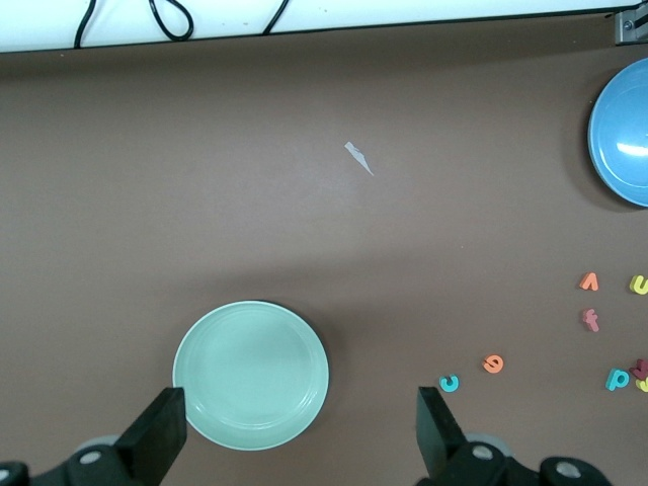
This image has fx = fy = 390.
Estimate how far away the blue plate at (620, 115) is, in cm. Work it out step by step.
Physical span ≈ 15.4 cm
Opposite edges: (618, 74), (618, 193)
Span in pixels = 193 − 74 = 119 px
Depth = focal length × physical span / span in pixels = 390 × 15.4 / 119 = 50.5 cm
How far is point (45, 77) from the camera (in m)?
0.483
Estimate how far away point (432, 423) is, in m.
0.125
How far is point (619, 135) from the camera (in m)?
0.523
